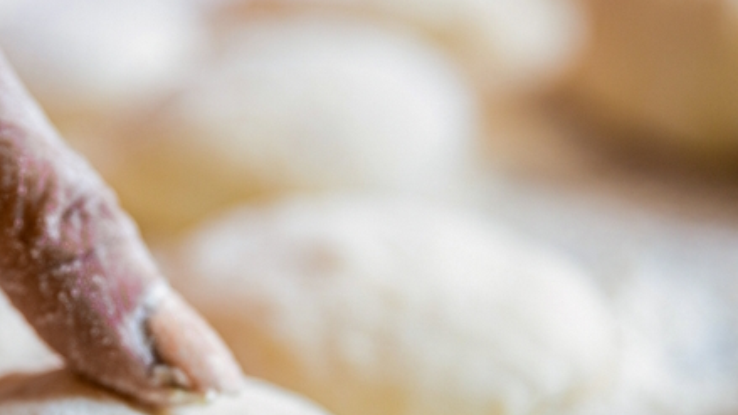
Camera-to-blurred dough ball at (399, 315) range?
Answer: ~0.356 m.
